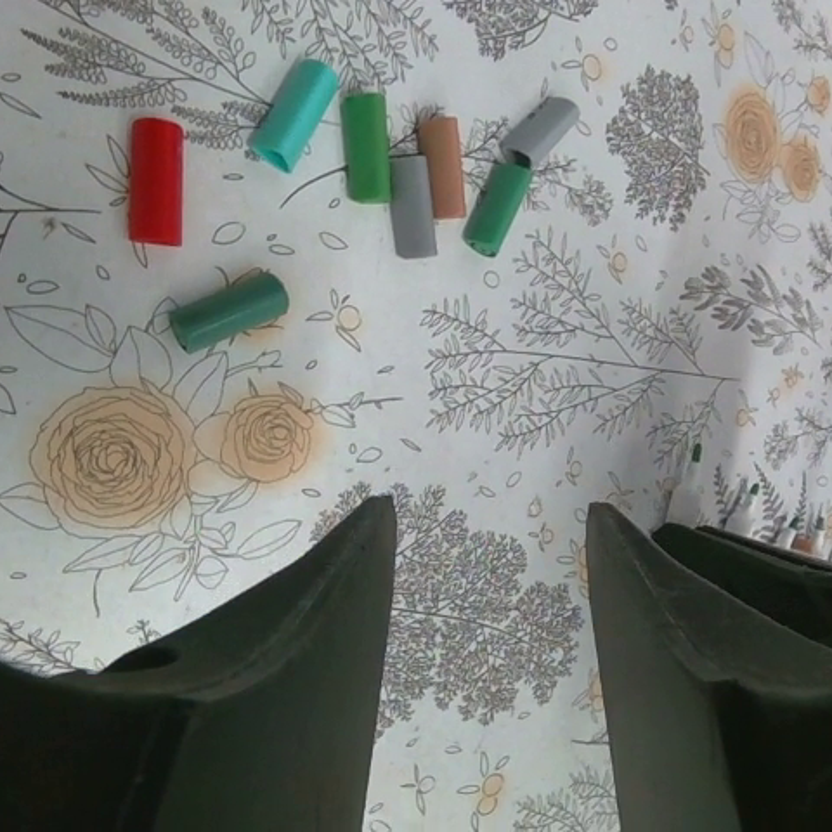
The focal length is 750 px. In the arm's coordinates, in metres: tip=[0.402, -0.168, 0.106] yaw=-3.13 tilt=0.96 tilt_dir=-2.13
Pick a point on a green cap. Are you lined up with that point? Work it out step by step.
Green cap: pixel (250, 304)
Where the gripper would land if lowered vertically: (304, 457)
Error right in the image ~ -0.018 m
Error up in the image ~ 0.044 m
Image right, in the arm's axes = (cos(yaw), sin(yaw)) = (cos(-3.13), sin(-3.13)) = (-1.000, -0.012)
Image up, in the arm's axes = (-sin(yaw), cos(yaw)) = (0.012, -1.000)
Move = error right * image right + error up * image up = -0.018 * (-1.000, -0.012) + 0.044 * (0.012, -1.000) = (0.019, -0.044) m
Target = tip + move = (0.402, -0.168) + (0.019, -0.044) = (0.421, -0.212) m
Distance to move = sqrt(0.019**2 + (-0.044)**2) = 0.048 m
Lined up (within 0.02 m)? 0.048 >= 0.02, so no
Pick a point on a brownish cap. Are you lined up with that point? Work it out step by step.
Brownish cap: pixel (439, 130)
Where the gripper would land if lowered vertically: (304, 457)
Error right in the image ~ 0.041 m
Error up in the image ~ 0.100 m
Image right, in the arm's axes = (cos(yaw), sin(yaw)) = (cos(-3.13), sin(-3.13)) = (-1.000, -0.012)
Image up, in the arm's axes = (-sin(yaw), cos(yaw)) = (0.012, -1.000)
Move = error right * image right + error up * image up = 0.041 * (-1.000, -0.012) + 0.100 * (0.012, -1.000) = (-0.040, -0.100) m
Target = tip + move = (0.402, -0.168) + (-0.040, -0.100) = (0.362, -0.268) m
Distance to move = sqrt((-0.040)**2 + (-0.100)**2) = 0.108 m
Lined up (within 0.02 m)? 0.108 >= 0.02, so no
